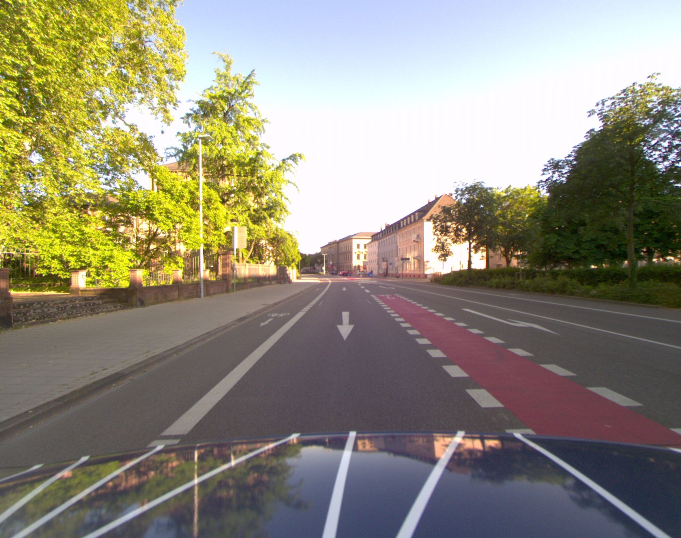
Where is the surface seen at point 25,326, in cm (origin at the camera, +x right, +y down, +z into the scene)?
(-826, 152, 874)

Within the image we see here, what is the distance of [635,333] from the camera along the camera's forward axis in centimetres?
761

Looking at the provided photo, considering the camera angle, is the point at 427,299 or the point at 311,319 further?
the point at 427,299

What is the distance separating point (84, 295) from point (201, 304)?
13.7ft

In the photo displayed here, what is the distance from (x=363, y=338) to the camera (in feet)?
25.0

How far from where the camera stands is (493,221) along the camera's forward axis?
93.1 ft

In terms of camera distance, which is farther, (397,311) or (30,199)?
(30,199)

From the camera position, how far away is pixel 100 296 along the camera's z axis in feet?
41.4

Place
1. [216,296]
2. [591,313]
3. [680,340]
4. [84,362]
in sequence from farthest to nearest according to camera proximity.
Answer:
1. [216,296]
2. [591,313]
3. [680,340]
4. [84,362]

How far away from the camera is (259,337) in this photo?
27.1 feet

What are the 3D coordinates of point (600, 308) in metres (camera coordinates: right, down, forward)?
(10.83, 1.66, 12.87)

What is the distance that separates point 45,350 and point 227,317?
513cm

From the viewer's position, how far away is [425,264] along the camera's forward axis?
59.8 meters

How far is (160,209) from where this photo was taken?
609 inches

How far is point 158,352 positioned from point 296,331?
3.31m

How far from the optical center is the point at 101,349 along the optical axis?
22.3 ft

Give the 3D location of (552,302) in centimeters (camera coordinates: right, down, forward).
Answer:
(1067, 167, 1563)

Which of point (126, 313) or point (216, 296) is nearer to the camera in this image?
point (126, 313)

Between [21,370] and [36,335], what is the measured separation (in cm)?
337

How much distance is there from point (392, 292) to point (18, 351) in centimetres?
1898

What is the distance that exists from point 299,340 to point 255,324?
318cm

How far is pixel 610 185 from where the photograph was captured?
601 inches

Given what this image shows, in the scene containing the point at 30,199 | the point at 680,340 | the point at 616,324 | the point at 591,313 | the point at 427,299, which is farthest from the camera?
the point at 30,199
